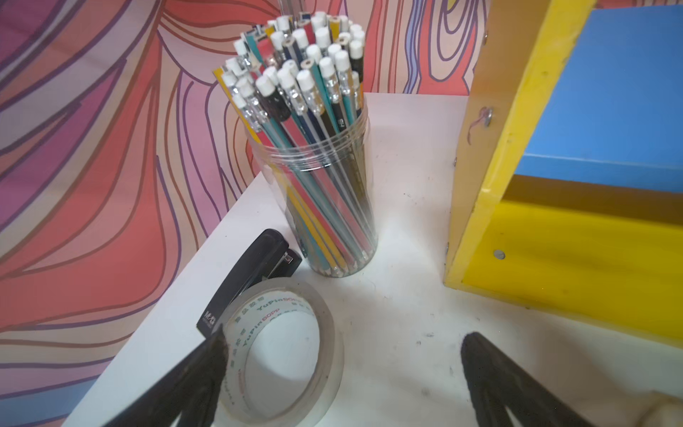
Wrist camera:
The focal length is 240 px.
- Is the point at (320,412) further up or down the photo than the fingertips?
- The point at (320,412) is further down in the photo.
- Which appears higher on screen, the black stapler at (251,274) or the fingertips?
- In the picture, the black stapler at (251,274) appears higher than the fingertips.
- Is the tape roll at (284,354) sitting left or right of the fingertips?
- Left!
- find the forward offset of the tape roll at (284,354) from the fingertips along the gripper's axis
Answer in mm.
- Approximately 70 millimeters.
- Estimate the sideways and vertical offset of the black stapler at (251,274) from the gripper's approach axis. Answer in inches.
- You'd move 3 inches to the left and 2 inches down.
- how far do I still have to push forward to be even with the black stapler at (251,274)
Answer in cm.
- Estimated 10 centimeters.
